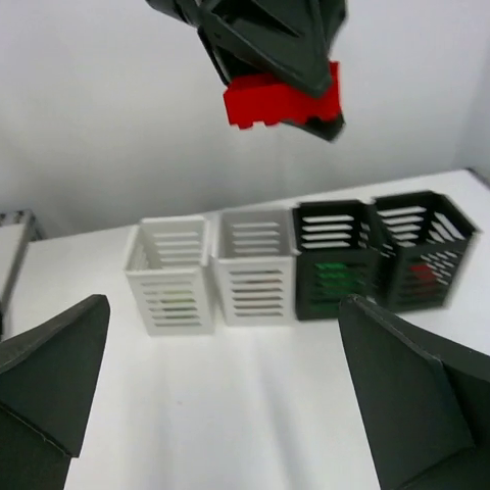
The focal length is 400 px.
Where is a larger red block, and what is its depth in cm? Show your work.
Pixel: (254, 97)
Edge pixels: (226, 106), (339, 90)
Apparent span = √((339 - 226)² + (106 - 90)²) = 114 px
Physical span ≈ 6.4 cm
Distance from the camera = focal length · physical span / apparent span = 400 · 6.4 / 114 = 22.5 cm
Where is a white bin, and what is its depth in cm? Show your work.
Pixel: (165, 293)
Edge pixels: (165, 218), (171, 333)
Apparent span = √((171 - 165)² + (333 - 218)²) = 115 px
Physical span ≈ 12.7 cm
Distance from the camera = focal length · physical span / apparent span = 400 · 12.7 / 115 = 44.2 cm
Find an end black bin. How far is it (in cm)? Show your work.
Pixel: (426, 234)
Edge pixels: (425, 191), (425, 307)
Apparent span = 307 - 191 = 116 px
Physical span ≈ 12.7 cm
Distance from the camera = focal length · physical span / apparent span = 400 · 12.7 / 116 = 43.8 cm
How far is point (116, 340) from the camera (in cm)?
45.1
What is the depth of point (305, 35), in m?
0.213
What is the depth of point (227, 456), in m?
0.348
